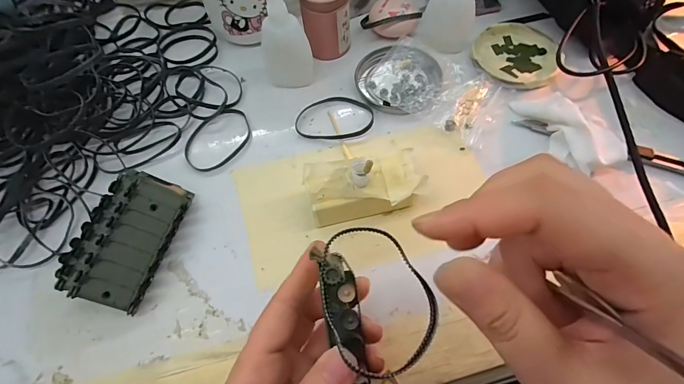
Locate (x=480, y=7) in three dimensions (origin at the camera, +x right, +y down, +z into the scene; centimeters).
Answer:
(14.6, -19.5, 38.6)

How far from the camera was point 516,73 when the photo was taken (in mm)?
347

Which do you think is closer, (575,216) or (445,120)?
(575,216)

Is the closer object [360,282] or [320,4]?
[360,282]

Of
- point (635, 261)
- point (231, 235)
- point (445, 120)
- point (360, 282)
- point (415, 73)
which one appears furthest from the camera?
point (415, 73)

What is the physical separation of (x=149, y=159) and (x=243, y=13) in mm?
162

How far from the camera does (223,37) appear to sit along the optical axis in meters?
0.387

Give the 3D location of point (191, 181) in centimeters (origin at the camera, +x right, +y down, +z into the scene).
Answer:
(-12.5, -0.8, 30.6)

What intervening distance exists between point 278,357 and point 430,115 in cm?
22.6

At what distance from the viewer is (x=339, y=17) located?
0.335 meters

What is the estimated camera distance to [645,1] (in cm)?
32.0

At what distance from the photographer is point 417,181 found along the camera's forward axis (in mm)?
260

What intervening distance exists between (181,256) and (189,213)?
0.113 ft

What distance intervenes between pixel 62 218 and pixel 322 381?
0.864ft

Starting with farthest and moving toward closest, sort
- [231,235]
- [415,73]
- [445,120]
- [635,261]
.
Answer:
[415,73] > [445,120] > [231,235] > [635,261]

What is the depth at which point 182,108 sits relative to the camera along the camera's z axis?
0.335 meters

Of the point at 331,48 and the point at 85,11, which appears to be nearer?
the point at 331,48

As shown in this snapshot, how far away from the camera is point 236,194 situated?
0.300m

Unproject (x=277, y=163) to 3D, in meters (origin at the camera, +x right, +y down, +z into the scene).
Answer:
(-0.055, -0.024, 0.312)

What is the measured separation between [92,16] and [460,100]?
40.6 centimetres

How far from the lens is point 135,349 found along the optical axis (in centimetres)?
24.9

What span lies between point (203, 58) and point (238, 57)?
0.036m

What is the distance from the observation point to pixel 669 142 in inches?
11.91
